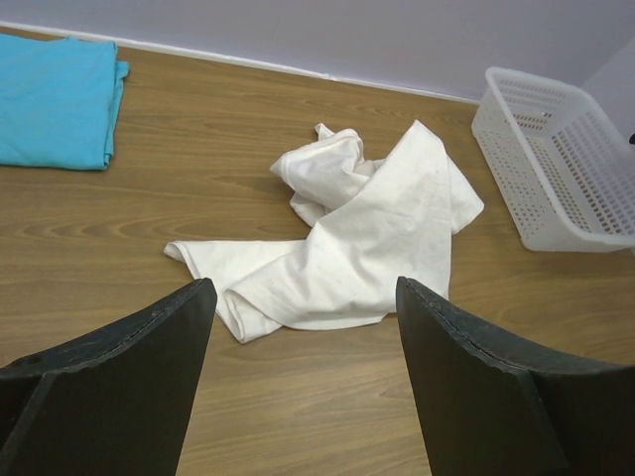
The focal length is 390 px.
Input: In a straight line, how far is the white cloth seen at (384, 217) from the fingertips?
Output: 29.9 cm
